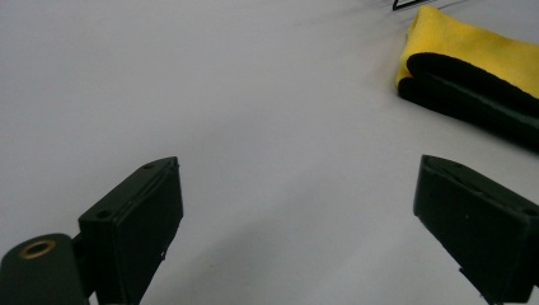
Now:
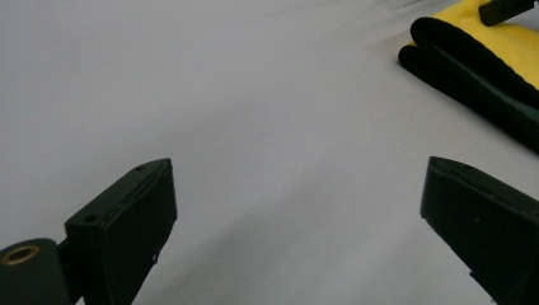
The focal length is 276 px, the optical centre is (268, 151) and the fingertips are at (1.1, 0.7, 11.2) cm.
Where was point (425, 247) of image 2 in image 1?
[423, 248]
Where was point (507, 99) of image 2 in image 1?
[511, 113]
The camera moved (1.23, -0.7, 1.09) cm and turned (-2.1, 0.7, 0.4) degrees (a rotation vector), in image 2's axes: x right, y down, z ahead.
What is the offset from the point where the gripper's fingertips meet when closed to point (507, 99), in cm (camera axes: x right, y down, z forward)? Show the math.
In image 1: (511, 113)
Lens distortion: small
With the camera's turn undone = (511, 113) rotated by (2.1, -0.7, -0.4) degrees = (506, 101)
Disparity in y = 101 - 99 = 2 px, too small to triangulate
Depth ~ 19.6 cm
Right of the camera ~ 17.2 cm
Down from the camera ~ -3.8 cm
Offset = (right, down, depth) - fingertips = (17.2, -3.8, 19.6) - (1.1, 0.7, 11.2) = (16.1, -4.5, 8.4) cm
Between the fingers? no
